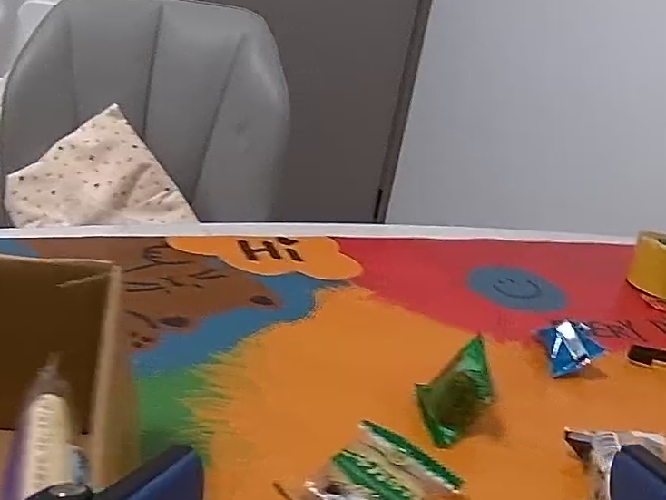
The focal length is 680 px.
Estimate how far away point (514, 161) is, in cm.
163.2
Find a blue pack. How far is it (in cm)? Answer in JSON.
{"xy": [568, 345], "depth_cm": 48.3}
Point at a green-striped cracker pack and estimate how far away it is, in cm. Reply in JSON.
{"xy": [380, 490], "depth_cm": 30.9}
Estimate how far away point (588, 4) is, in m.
1.353
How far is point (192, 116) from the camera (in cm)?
104.6
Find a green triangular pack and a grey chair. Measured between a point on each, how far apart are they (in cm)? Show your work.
Green triangular pack: at (459, 392), depth ~ 38.6 cm
Grey chair: at (162, 104), depth ~ 103.6 cm
Offset across the image ~ 57.0 cm
Depth offset = 103.6 - 38.6 = 65.0 cm
Straight-line distance = sqrt(offset across the image**2 + depth offset**2) = sqrt(57.0**2 + 65.0**2) = 86.5 cm
